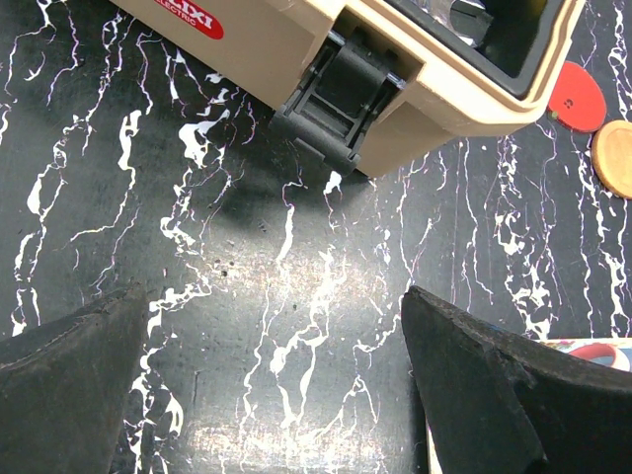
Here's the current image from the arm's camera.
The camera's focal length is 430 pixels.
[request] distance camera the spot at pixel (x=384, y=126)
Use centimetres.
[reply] 29.8
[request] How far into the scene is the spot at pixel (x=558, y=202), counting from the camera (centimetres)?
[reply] 46.3
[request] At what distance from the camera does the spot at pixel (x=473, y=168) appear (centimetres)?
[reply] 43.7
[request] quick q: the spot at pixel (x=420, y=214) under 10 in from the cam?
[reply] No.
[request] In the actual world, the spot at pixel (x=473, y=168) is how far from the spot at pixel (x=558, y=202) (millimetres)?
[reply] 104
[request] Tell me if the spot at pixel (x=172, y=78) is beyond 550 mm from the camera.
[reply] No.
